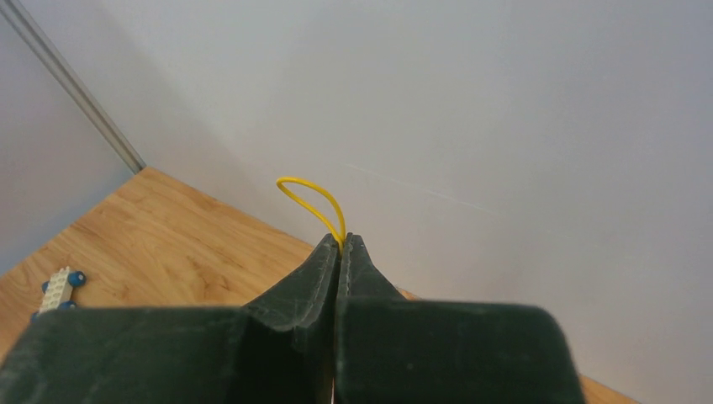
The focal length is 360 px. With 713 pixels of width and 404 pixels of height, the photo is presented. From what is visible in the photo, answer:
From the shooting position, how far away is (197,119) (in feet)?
1.822

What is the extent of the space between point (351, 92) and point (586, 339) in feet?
1.186

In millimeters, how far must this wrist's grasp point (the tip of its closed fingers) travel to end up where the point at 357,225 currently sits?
350

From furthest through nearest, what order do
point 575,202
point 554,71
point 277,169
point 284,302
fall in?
point 277,169, point 575,202, point 554,71, point 284,302

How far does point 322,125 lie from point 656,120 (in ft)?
0.925

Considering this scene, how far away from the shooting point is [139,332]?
0.106 feet

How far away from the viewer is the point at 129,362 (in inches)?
1.21

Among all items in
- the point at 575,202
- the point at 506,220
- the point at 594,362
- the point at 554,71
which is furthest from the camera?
the point at 594,362

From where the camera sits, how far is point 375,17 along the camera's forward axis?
0.882ft

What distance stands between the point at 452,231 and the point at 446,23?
218 millimetres

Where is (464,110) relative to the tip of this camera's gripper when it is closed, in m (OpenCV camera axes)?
(0.093, -0.087, 0.130)

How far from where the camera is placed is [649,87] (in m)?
0.201

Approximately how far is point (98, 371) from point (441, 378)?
0.029 m

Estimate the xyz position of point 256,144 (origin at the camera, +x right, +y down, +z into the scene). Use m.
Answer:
(-0.134, -0.078, 0.505)

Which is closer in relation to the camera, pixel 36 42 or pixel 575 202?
pixel 575 202

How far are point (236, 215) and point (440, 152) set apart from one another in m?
0.514

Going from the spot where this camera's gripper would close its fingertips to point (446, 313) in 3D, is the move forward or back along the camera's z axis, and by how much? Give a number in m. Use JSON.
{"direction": "back", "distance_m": 0.116}

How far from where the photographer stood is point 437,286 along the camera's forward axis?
0.489 m

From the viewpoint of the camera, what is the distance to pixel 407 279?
1.723 ft

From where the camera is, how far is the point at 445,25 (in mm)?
244

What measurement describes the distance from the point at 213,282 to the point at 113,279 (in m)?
0.209

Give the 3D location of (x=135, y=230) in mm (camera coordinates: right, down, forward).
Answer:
(-452, 63, 746)

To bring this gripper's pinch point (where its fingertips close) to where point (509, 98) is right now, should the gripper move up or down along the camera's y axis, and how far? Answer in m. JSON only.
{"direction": "up", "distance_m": 0.089}

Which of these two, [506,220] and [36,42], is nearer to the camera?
[506,220]

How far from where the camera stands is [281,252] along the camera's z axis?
0.644 meters

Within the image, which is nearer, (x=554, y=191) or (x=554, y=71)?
(x=554, y=71)

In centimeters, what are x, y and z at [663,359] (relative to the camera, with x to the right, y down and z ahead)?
(29.8, 15.3, 34.2)
